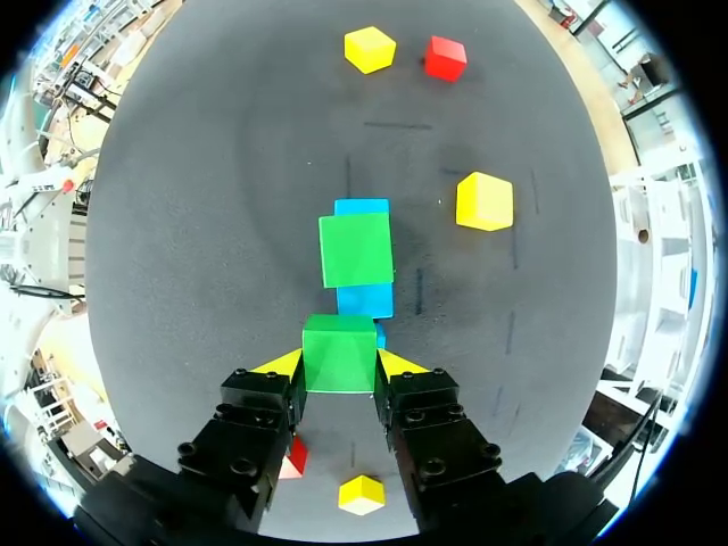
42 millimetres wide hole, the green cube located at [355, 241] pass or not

Yep

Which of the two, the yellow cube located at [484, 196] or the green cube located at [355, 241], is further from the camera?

The yellow cube

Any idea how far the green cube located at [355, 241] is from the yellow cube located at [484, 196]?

Roughly 0.091 metres

